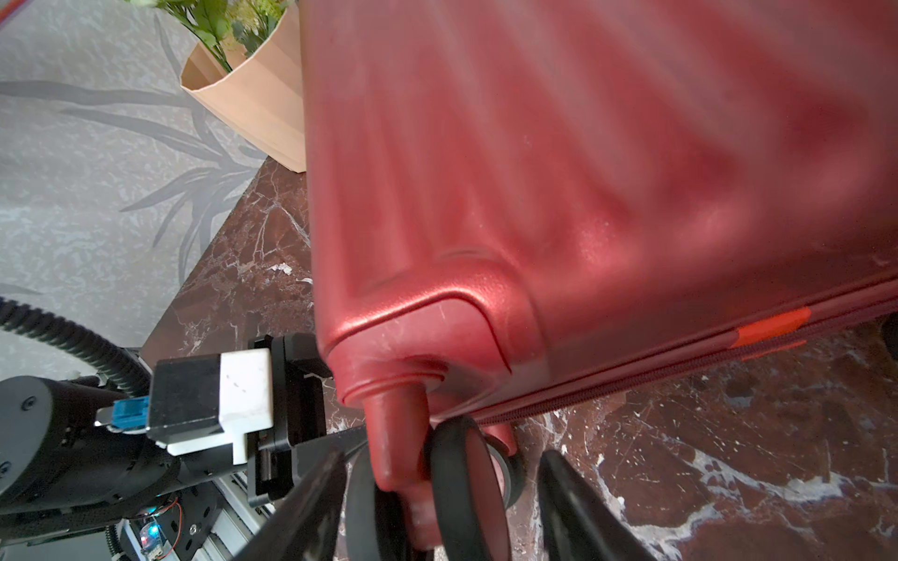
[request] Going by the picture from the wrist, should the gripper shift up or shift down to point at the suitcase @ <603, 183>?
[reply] Up.
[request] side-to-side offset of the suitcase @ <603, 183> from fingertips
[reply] Right 45 millimetres.
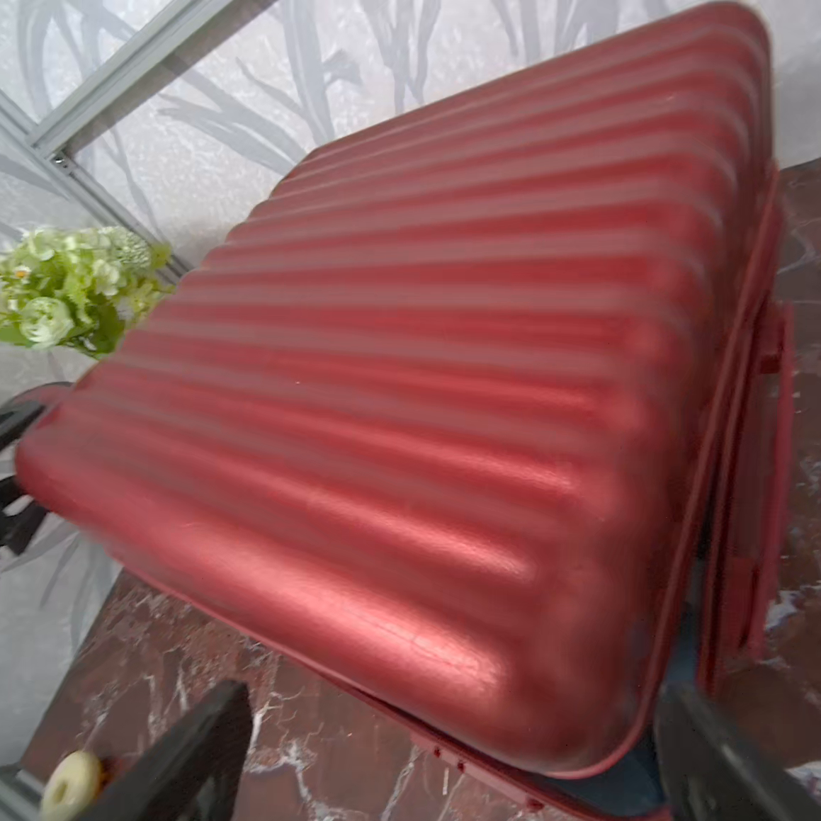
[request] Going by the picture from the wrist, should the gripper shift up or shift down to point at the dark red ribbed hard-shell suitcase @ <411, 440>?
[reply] Up.
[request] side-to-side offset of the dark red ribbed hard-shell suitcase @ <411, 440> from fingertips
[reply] Left 14 millimetres.
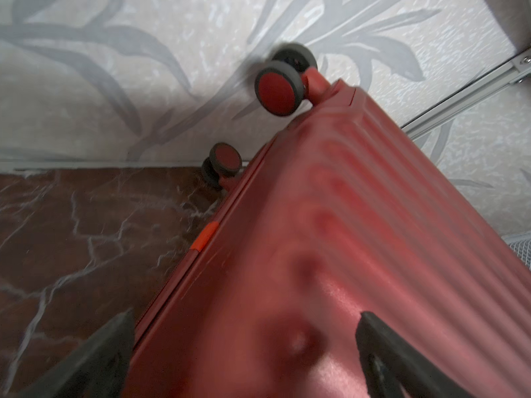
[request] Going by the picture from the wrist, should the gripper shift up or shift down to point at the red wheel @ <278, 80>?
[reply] Up.
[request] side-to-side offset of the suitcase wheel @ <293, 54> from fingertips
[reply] Right 55 millimetres.
